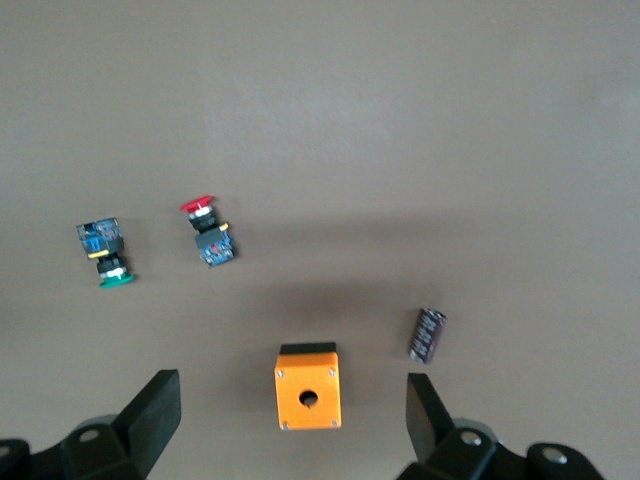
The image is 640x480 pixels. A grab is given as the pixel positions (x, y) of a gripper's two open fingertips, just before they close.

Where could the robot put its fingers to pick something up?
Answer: [[407, 327], [442, 337]]

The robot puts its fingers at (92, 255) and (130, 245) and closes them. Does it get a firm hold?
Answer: Yes

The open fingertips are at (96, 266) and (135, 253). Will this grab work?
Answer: Yes

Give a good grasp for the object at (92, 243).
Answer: [[105, 213], [126, 284]]

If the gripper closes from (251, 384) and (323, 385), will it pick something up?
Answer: No

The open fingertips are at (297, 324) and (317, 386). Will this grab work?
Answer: No

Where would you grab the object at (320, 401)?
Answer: [[272, 384], [346, 382]]

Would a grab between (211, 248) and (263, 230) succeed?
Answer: No

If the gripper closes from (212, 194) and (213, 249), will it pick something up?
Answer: No

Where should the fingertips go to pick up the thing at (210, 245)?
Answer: [[191, 236], [236, 219]]

